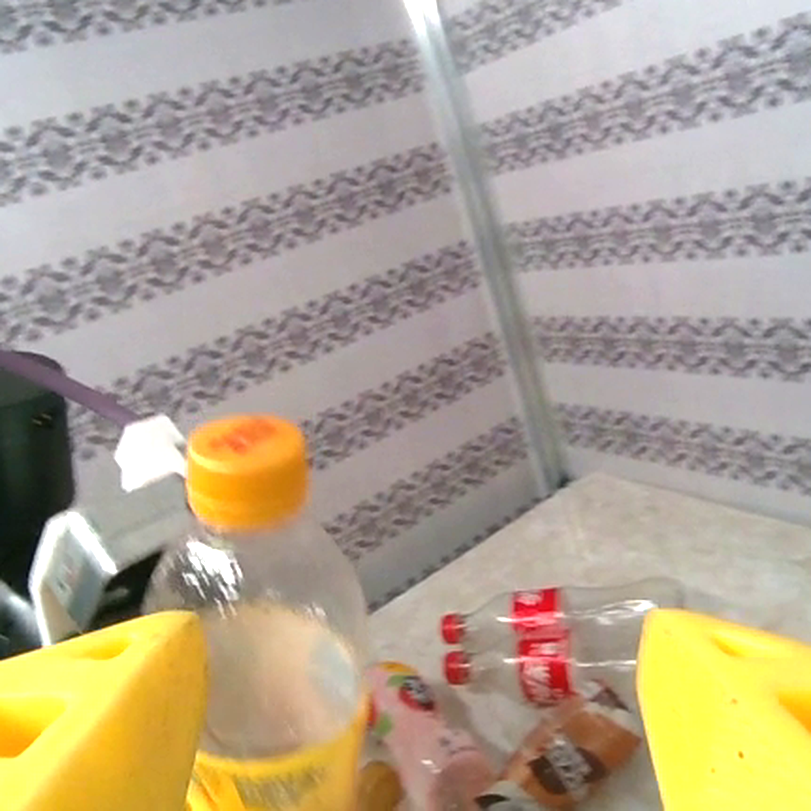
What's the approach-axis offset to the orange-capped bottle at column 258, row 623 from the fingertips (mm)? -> 78 mm
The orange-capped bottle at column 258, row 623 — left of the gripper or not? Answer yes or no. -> yes
